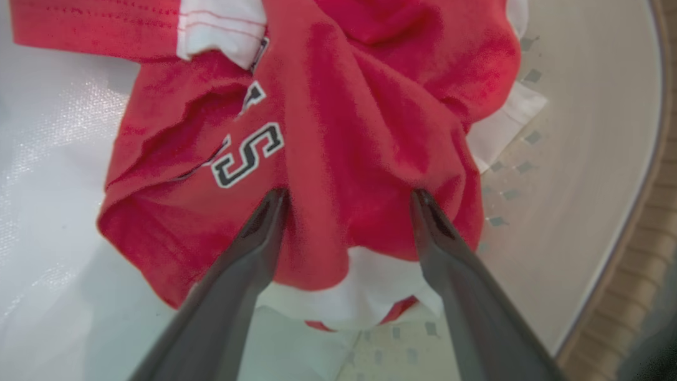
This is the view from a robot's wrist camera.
Guess how far point [86, 68] is from the lens. Reply in plain English.
That's 16.2 cm.

Give an estimate of the distance between point [26, 368] and point [34, 374]. Reply in plain English.
Roughly 0.6 cm.

How far is point [33, 346] from me, looking through this camera? Reply in plain English.
Around 14.6 cm.

How far does point [28, 353] lie from the point of view of this shot? Reply in plain English.
About 14.5 cm from the camera.

